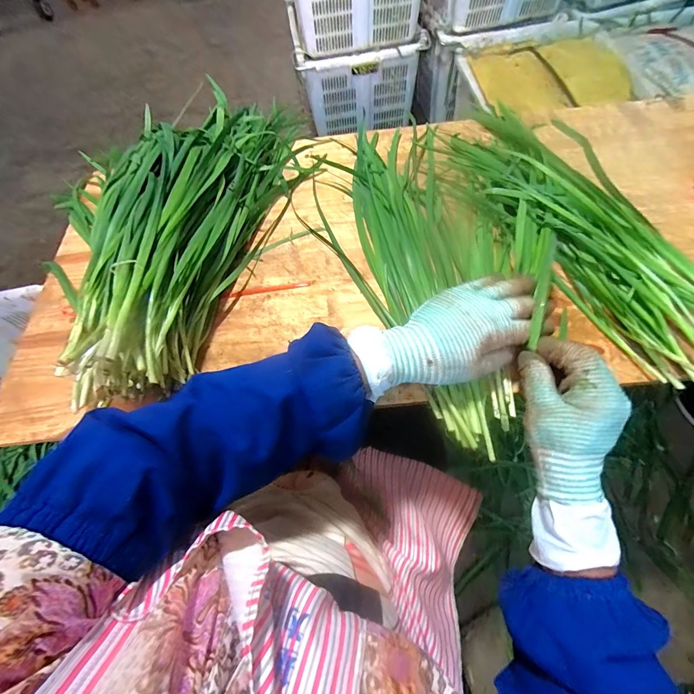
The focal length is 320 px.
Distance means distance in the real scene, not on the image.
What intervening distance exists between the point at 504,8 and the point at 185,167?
4.694ft

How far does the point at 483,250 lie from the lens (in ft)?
1.27

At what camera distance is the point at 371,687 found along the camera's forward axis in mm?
198

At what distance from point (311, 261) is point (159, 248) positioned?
0.17 m

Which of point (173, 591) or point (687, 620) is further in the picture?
point (687, 620)

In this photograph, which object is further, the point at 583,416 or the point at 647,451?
the point at 647,451

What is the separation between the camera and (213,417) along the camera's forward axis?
0.780ft

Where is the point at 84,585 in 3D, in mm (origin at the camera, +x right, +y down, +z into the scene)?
(-132, 120, 162)

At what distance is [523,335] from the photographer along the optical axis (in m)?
0.29

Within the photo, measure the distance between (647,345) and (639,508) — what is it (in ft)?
2.51

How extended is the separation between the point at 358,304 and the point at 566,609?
32.0 centimetres

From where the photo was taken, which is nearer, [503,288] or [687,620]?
[503,288]

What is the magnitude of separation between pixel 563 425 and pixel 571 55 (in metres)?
1.24

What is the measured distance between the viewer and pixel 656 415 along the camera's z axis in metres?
0.90

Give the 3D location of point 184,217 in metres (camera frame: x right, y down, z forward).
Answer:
(-0.184, -0.147, 0.366)

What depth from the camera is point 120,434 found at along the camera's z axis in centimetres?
21.3

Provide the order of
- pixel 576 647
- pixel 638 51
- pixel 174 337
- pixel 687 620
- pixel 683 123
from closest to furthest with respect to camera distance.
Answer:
pixel 576 647 < pixel 174 337 < pixel 683 123 < pixel 687 620 < pixel 638 51

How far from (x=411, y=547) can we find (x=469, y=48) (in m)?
1.51

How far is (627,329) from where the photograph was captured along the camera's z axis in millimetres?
333

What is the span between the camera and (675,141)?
472 mm

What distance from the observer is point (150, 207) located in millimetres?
350

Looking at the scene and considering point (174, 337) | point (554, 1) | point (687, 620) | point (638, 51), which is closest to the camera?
point (174, 337)

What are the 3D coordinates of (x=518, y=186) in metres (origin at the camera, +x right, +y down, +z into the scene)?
(0.211, -0.198, 0.398)
